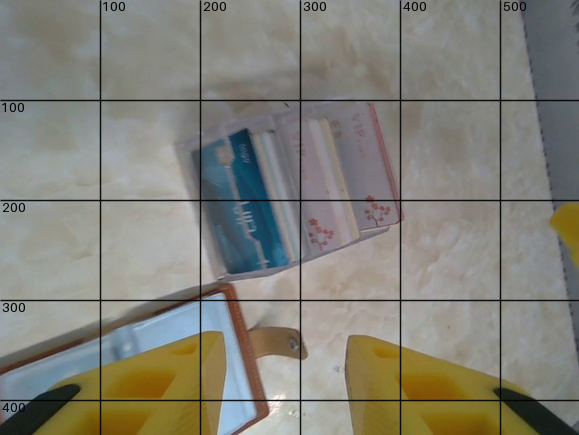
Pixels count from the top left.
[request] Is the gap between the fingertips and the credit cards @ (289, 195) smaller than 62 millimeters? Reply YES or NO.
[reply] NO.
